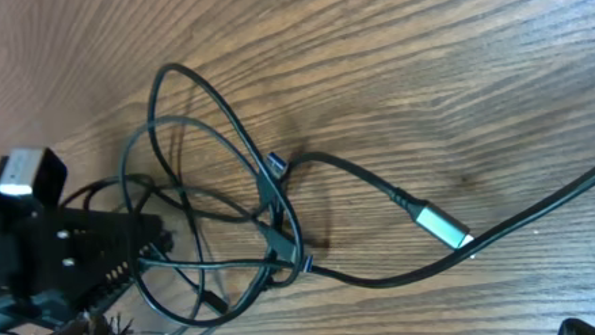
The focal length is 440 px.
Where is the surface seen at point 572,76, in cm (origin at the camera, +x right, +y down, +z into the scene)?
(10.5, -3.5, 15.8)

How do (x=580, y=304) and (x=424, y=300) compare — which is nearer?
(x=580, y=304)

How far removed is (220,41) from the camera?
0.936 ft

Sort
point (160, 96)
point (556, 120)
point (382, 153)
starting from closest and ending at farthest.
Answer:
point (556, 120) → point (382, 153) → point (160, 96)

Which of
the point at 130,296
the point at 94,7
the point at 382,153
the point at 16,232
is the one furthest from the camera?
the point at 130,296

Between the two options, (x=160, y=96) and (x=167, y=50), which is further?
(x=160, y=96)

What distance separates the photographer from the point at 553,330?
7.57 inches

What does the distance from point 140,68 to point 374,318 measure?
0.26 metres

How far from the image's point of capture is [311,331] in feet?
1.04

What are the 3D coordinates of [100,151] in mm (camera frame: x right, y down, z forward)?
(-191, -16, 452)

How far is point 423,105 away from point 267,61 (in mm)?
102

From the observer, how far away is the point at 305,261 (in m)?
0.29

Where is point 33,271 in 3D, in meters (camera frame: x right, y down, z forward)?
(-0.170, 0.068, 0.300)

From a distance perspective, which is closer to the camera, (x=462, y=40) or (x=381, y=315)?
(x=462, y=40)

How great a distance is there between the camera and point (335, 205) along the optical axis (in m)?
0.26

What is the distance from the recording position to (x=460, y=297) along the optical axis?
0.729 feet

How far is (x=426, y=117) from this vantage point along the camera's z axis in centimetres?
20.4

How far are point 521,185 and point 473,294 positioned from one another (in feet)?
0.22

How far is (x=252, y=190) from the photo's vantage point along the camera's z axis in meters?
0.31

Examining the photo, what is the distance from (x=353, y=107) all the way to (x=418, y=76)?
0.04 m

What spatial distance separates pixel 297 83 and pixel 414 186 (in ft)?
0.29

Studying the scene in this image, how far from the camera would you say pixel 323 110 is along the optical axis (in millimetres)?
246

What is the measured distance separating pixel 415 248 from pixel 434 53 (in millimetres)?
103
